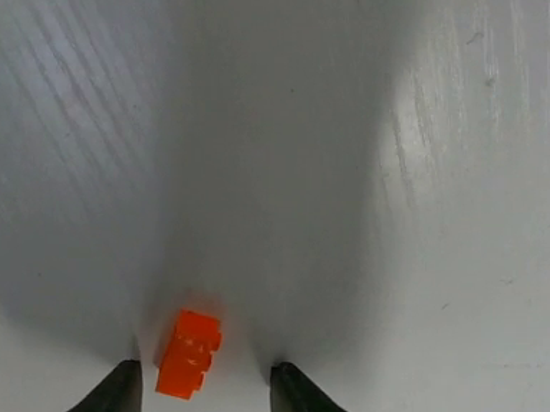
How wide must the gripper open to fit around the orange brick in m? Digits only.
0.013
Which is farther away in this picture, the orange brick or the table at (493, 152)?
orange brick
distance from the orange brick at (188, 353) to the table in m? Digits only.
0.081
